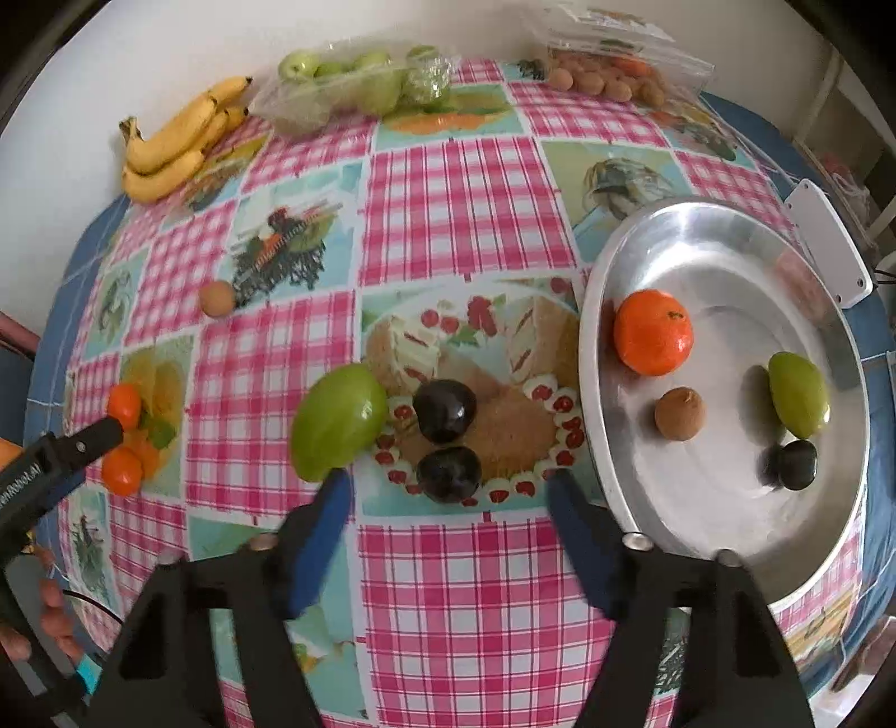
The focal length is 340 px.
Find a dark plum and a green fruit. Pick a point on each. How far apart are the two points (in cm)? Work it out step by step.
Dark plum: at (449, 474), depth ≈ 13.0 cm
Green fruit: at (340, 415), depth ≈ 13.1 cm
Gap in the image plane ≈ 4.8 cm
Depth gap = 13.1 - 13.0 = 0.1 cm
Straight-line distance = sqrt(gap in the image plane^2 + depth gap^2) = sqrt(4.8^2 + 0.1^2) = 4.8 cm
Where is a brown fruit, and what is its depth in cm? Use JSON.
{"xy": [679, 413], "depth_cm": 12.6}
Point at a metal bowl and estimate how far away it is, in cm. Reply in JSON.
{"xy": [707, 494], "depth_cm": 13.0}
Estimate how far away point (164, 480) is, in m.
0.167
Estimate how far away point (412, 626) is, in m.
0.132
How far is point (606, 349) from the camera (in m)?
0.137
